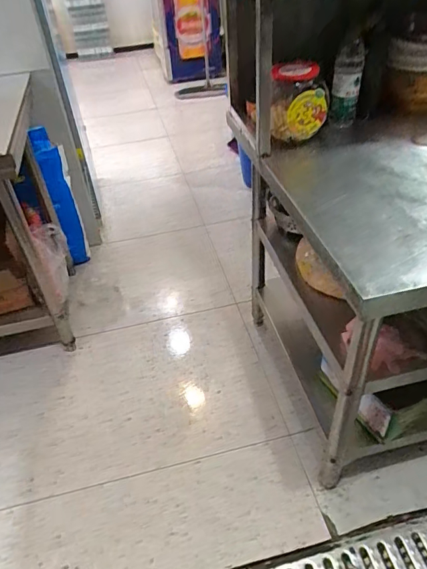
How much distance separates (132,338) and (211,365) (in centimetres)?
34.5

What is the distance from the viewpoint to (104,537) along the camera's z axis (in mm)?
1051

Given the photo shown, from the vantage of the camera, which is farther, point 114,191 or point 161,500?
point 114,191

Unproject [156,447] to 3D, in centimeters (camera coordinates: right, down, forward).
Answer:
(-16.2, 46.0, 122.6)

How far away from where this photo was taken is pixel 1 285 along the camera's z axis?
138.3 cm

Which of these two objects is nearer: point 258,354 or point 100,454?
point 100,454

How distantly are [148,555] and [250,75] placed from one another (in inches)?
44.98

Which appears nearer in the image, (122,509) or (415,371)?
(415,371)

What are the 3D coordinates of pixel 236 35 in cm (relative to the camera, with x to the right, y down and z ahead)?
(5.7, -61.0, 106.6)

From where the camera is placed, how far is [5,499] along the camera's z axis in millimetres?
1145

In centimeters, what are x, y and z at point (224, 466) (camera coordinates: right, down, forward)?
(3.0, 48.8, 116.2)

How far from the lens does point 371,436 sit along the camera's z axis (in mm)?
1020

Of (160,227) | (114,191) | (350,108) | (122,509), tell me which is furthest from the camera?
(114,191)

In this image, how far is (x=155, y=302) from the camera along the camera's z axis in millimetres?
1743

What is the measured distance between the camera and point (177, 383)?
4.558 feet

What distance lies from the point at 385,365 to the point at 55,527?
88.8 centimetres

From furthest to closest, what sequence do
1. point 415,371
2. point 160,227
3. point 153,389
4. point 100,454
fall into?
point 160,227
point 153,389
point 100,454
point 415,371

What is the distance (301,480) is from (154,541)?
38.9 centimetres

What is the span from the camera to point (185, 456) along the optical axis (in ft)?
3.929

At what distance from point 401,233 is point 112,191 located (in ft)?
7.339

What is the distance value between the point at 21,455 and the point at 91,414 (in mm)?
217

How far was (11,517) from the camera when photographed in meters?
1.110

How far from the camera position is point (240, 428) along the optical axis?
1.250 metres
